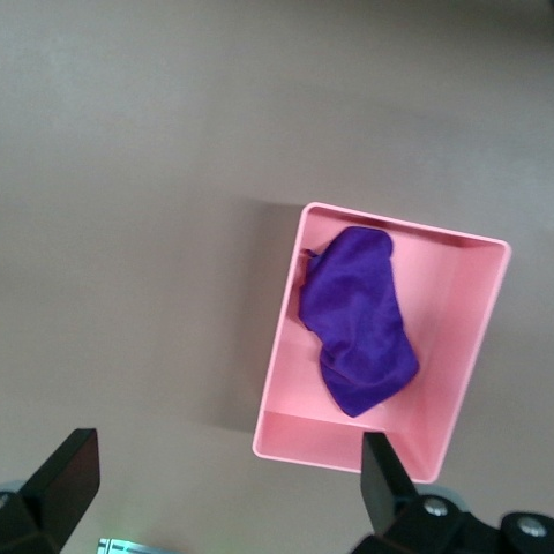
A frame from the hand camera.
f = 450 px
Along its longest axis, how long is the cloth?
Somewhere around 247 millimeters.

From where this photo was taken, how far away is the pink bin?
I'd say 610 millimeters.

Depth to the cloth, please.
591 millimeters, roughly.

